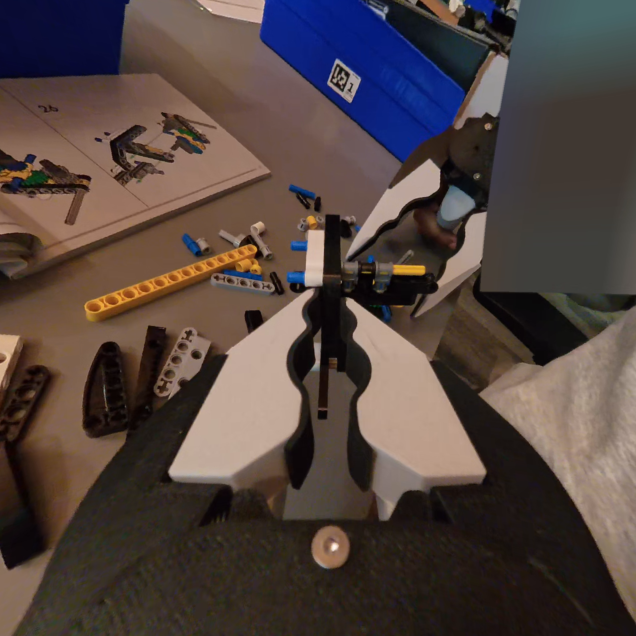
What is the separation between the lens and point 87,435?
0.134 m

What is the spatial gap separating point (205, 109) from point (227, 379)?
0.302m

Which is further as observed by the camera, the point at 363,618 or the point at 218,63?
the point at 218,63

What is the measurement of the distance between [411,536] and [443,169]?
0.906 feet

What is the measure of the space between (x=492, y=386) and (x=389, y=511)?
16.0 centimetres

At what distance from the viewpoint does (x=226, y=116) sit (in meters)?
0.309

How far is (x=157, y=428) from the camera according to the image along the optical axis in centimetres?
7.5

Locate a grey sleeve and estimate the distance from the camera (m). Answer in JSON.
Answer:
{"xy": [617, 463], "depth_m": 0.161}

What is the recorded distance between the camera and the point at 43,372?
0.450 feet

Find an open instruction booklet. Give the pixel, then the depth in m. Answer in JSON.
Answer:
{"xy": [110, 159], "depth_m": 0.215}

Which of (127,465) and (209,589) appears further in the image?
(127,465)

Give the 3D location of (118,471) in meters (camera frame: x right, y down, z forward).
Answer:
(-0.040, 0.031, 0.066)

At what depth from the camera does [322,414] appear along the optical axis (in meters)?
0.144

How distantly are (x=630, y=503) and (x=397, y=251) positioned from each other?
24.1 centimetres

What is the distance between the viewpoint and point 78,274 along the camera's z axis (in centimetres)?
17.0

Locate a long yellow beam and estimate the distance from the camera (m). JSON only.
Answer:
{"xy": [170, 277], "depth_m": 0.184}

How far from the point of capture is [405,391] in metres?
0.082

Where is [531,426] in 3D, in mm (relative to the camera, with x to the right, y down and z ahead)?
(145, 73, 206)

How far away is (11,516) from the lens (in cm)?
10.5

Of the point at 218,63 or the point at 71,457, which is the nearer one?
the point at 71,457
